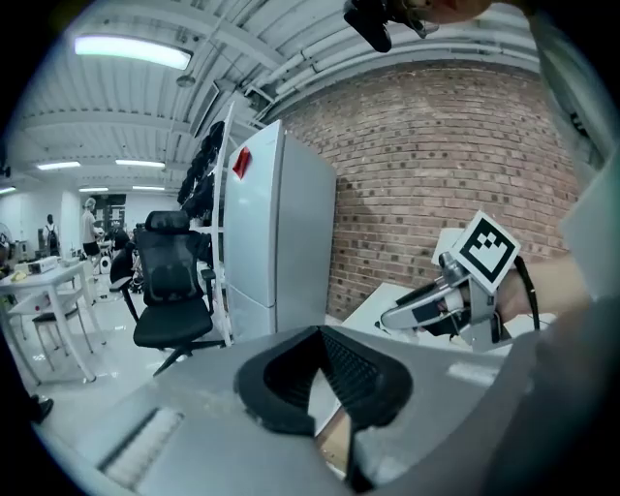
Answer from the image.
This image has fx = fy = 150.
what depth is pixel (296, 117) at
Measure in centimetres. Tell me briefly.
Its depth is about 120.1 centimetres.
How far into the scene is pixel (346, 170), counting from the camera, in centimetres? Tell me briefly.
About 97.0 centimetres.
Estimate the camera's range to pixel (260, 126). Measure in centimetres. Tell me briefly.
Maybe 97.4 centimetres.
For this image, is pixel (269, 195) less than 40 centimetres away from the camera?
nope
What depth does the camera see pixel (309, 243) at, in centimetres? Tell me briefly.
Approximately 81.9 centimetres.
